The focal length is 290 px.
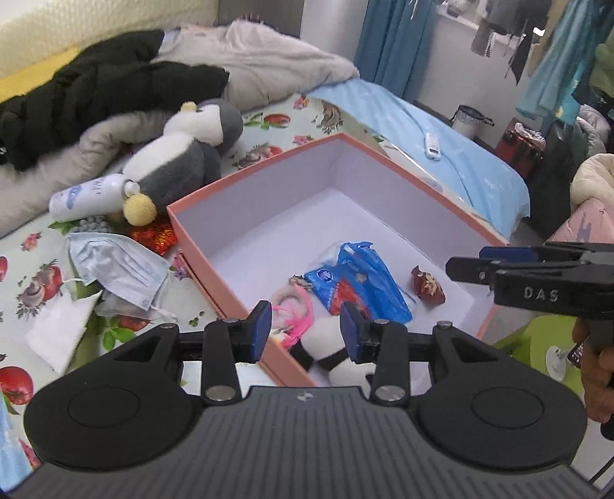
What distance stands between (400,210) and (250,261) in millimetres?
249

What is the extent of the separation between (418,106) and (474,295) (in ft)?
7.637

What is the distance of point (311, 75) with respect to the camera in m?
0.822

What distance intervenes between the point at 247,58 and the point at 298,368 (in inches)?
36.89

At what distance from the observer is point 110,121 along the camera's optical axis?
1.544ft

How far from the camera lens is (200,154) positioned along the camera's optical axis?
445 millimetres

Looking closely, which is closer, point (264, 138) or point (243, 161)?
point (243, 161)

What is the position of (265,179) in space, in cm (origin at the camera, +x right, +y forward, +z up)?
(-6.0, 40.8, 9.1)

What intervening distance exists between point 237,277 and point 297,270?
0.285 feet

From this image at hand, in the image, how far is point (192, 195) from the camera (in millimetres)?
329

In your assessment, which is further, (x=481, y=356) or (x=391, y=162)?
(x=391, y=162)

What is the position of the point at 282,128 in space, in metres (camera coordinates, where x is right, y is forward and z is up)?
(-0.060, 0.674, 0.282)

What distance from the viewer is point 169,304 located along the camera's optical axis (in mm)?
363

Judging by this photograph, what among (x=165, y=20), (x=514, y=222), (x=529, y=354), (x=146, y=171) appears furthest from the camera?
(x=165, y=20)

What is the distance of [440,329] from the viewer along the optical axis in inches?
3.52

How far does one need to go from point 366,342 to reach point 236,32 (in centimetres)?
135.0

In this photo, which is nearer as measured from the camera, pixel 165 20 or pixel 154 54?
pixel 154 54

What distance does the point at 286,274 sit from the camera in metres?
0.410

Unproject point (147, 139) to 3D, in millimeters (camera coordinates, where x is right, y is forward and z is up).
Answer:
(-363, 553, 235)

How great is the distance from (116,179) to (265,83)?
524mm

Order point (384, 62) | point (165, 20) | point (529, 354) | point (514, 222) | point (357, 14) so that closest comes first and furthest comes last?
point (529, 354) → point (514, 222) → point (165, 20) → point (357, 14) → point (384, 62)

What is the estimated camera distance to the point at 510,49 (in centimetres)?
132.0

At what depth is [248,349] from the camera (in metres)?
0.093
